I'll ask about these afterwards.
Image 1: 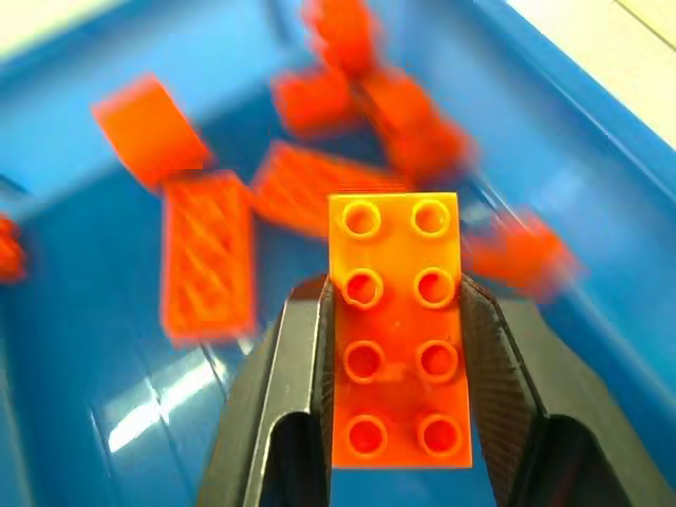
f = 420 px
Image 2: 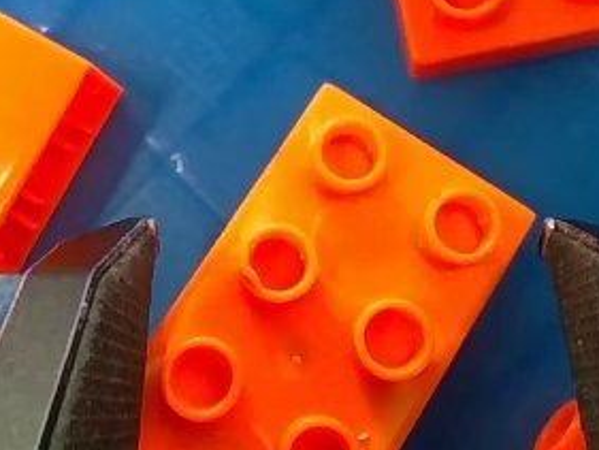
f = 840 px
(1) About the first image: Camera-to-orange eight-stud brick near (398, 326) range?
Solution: 3.6 inches
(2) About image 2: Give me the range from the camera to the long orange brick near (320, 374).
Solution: 4.0 inches
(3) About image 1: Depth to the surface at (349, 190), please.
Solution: 6.4 inches
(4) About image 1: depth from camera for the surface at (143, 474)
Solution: 5.7 inches
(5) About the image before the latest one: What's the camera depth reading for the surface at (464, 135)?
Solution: 6.2 inches
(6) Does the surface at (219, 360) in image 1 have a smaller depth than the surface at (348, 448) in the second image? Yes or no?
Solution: No
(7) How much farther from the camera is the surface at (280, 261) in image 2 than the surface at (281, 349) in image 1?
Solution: 1.4 inches
